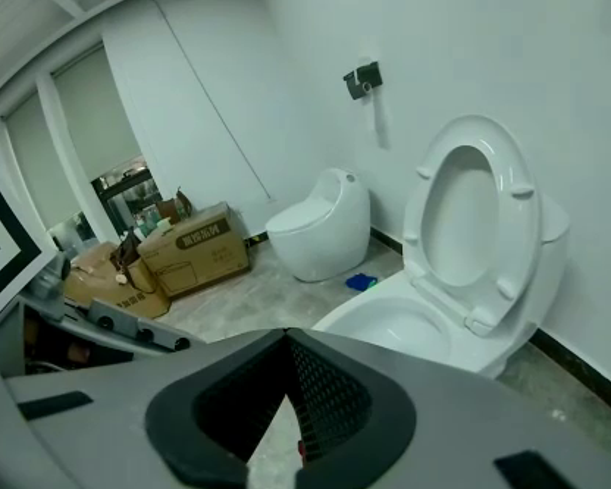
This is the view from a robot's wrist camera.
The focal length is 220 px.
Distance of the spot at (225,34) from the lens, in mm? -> 1403 mm
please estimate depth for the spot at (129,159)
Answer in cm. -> 171.8 cm
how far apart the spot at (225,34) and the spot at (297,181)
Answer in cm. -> 155.5 cm
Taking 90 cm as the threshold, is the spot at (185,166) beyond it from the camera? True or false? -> True
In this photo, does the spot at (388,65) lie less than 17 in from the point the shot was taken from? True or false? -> False
